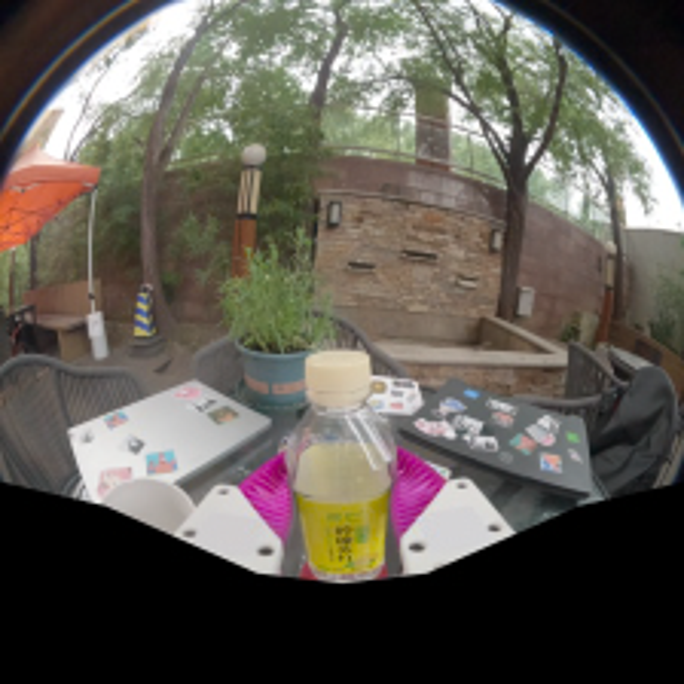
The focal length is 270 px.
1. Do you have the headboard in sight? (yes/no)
no
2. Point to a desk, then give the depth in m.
(248, 456), 0.33m
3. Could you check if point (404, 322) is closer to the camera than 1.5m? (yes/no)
no
